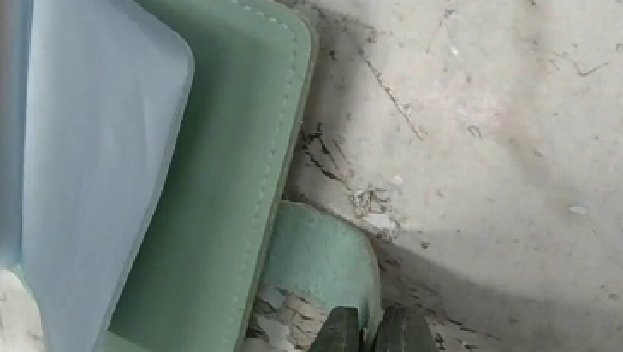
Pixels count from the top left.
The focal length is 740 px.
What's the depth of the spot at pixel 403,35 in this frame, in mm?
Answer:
145
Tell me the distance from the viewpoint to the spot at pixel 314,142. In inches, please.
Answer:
6.4
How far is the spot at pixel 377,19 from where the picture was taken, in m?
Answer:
0.147
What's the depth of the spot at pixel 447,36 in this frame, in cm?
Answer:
14.1
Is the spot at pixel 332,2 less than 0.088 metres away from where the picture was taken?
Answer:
No
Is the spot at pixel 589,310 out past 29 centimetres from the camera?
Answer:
No
